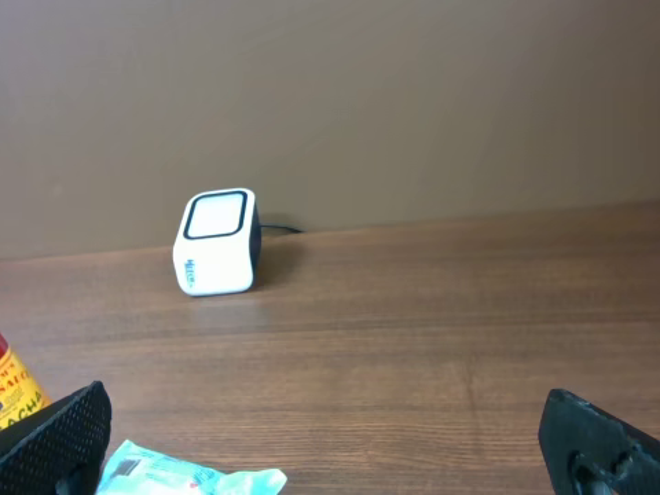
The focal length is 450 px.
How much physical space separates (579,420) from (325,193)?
55.2 centimetres

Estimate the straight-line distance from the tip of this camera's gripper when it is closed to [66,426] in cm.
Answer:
4.9

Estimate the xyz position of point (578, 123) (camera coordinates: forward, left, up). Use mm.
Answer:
(553, -309, 155)

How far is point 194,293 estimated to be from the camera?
0.515m

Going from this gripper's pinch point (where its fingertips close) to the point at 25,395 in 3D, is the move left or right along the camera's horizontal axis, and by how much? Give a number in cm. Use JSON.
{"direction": "left", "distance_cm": 17.2}

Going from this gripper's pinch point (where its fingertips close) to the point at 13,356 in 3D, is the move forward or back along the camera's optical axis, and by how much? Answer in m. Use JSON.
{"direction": "forward", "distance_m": 0.159}

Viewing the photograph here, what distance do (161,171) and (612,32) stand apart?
58.7cm

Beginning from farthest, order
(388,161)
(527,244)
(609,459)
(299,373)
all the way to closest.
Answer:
(388,161)
(527,244)
(299,373)
(609,459)

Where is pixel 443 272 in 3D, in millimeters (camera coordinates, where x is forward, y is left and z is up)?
(498, -126, -28)

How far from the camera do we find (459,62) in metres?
0.532

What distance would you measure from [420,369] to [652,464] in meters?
0.310

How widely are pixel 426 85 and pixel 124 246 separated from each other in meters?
0.498

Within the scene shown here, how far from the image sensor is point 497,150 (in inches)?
22.69

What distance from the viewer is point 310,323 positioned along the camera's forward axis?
17.45 inches

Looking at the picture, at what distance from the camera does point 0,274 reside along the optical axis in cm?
65.5

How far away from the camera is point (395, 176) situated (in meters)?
0.602

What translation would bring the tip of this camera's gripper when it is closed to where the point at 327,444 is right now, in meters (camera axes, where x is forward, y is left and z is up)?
(0.215, 0.000, -0.103)

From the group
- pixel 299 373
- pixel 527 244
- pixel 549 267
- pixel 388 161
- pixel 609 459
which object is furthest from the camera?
pixel 388 161

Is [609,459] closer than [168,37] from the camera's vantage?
Yes

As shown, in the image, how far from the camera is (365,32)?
524 mm

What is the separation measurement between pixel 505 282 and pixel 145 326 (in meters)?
0.384

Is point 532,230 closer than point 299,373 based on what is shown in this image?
No

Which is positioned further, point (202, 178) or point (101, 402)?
point (202, 178)

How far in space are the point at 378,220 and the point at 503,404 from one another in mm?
351

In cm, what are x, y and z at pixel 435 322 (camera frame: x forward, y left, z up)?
(41.8, -9.8, -7.0)

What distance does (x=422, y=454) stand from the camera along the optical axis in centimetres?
29.3

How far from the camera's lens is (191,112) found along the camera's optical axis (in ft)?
1.908
